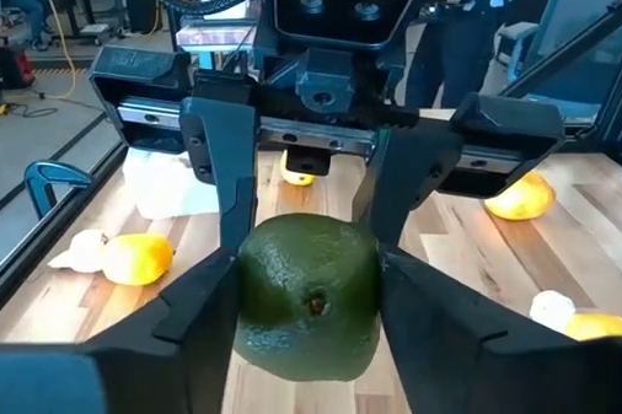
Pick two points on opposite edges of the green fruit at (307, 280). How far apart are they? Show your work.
Actual span ~ 4.4 cm
Opposite edges: (307, 214), (307, 380)
Span in pixels = 380 - 214 = 166 px
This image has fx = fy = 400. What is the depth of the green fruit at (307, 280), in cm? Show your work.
Depth = focal length * actual span / span in pixels = 400 * 4.4 / 166 = 10.6 cm
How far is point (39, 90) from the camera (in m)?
3.732
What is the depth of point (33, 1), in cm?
444.2
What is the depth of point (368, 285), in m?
0.100
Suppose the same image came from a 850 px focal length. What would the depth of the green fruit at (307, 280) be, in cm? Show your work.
Depth = focal length * actual span / span in pixels = 850 * 4.4 / 166 = 22.5 cm
